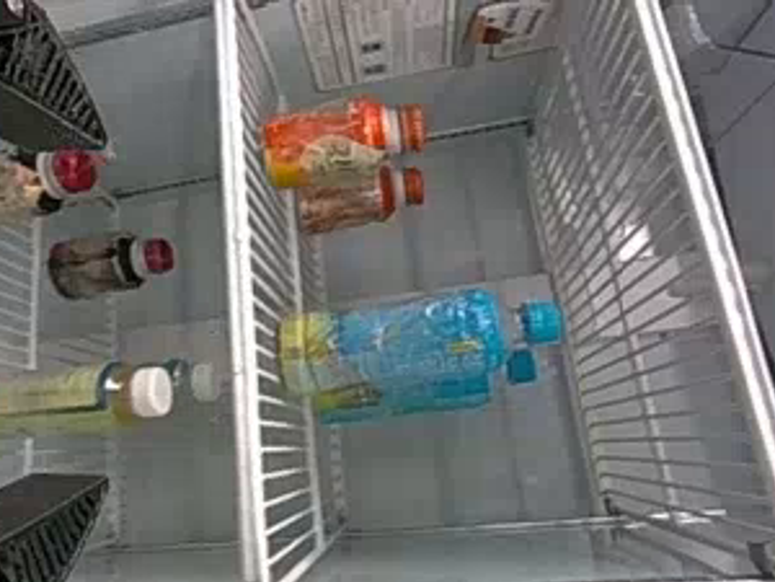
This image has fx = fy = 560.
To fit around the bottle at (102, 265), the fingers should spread 0.06 metres.
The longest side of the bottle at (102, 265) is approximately 0.13 metres.
